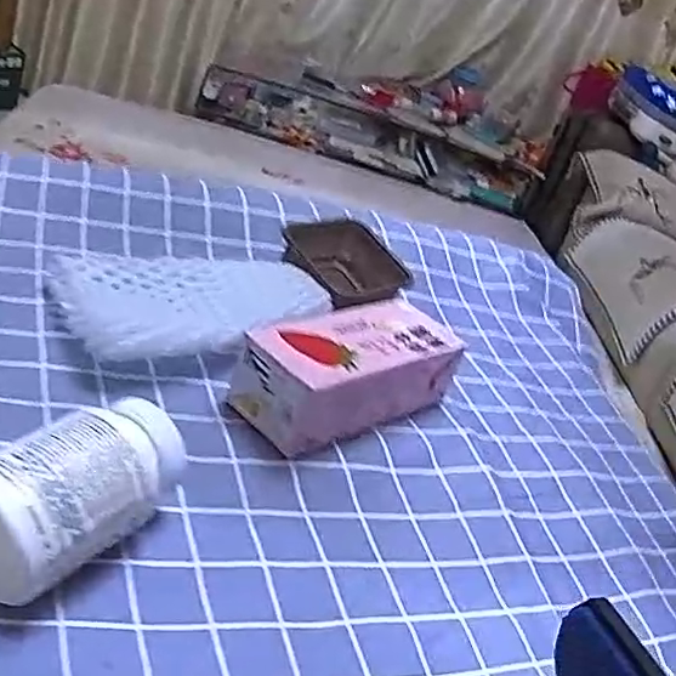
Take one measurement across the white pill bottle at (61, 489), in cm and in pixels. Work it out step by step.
True size ≈ 4.5 cm
Edge pixels: (33, 432), (95, 556)
Apparent size = √((95 − 33)² + (556 − 432)²) = 139 px
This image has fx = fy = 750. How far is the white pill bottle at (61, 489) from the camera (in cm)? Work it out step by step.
Depth = focal length × true size / apparent size = 750 × 4.5 / 139 = 24.3 cm
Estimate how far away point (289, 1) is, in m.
2.58
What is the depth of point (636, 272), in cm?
178.3
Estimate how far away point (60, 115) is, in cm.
218.1
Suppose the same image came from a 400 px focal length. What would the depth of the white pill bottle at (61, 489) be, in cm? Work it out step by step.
Depth = focal length × true size / apparent size = 400 × 4.5 / 139 = 12.9 cm
